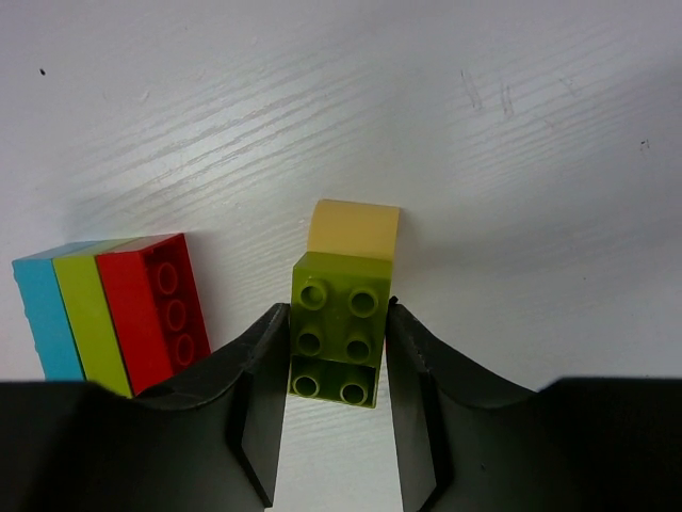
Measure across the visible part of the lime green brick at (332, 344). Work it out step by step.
True size ≈ 4.9 cm
Endpoints: (326, 399), (344, 256)
Size in pixels = sqrt((344 - 326)^2 + (399 - 256)^2) = 144 px
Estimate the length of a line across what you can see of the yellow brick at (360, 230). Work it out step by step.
True size ≈ 3.3 cm
Endpoints: (310, 224), (398, 235)
Size in pixels = sqrt((398 - 310)^2 + (235 - 224)^2) = 89 px
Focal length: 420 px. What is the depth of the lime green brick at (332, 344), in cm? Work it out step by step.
Distance from the camera = focal length * true size / size in pixels = 420 * 4.9 / 144 = 14.3 cm
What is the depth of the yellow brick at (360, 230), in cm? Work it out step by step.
Distance from the camera = focal length * true size / size in pixels = 420 * 3.3 / 89 = 15.6 cm
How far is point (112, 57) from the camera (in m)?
0.165
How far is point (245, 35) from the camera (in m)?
0.154
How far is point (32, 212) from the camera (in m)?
0.191
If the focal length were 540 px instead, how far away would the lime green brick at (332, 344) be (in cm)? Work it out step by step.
Distance from the camera = focal length * true size / size in pixels = 540 * 4.9 / 144 = 18.4 cm
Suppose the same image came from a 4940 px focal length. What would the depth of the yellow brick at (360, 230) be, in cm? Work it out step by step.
Distance from the camera = focal length * true size / size in pixels = 4940 * 3.3 / 89 = 183.2 cm
